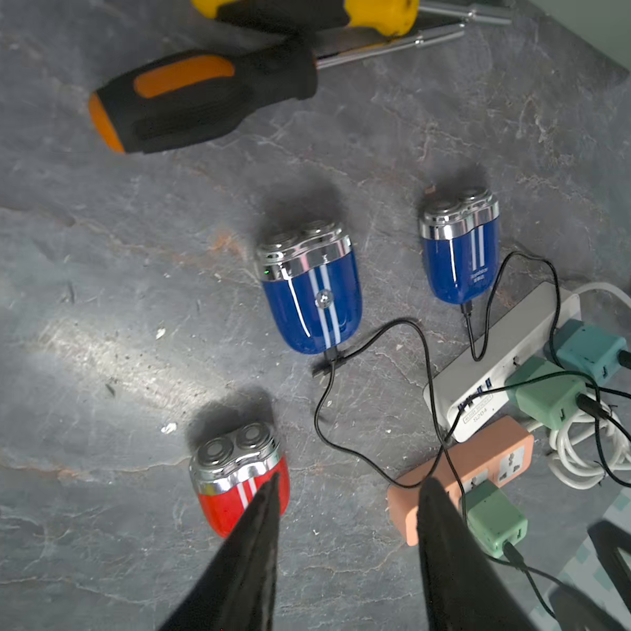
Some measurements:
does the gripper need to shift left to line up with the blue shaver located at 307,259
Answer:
Yep.
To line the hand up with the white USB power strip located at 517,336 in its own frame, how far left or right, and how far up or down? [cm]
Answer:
right: 14.7; down: 6.9
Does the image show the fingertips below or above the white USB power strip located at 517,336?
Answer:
Below.
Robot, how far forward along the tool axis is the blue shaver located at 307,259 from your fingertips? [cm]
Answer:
11.4
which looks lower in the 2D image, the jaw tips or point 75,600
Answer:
Point 75,600.
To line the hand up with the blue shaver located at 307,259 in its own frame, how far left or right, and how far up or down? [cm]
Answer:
left: 2.0; up: 2.5
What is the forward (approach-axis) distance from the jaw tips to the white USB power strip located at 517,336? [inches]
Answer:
7.7
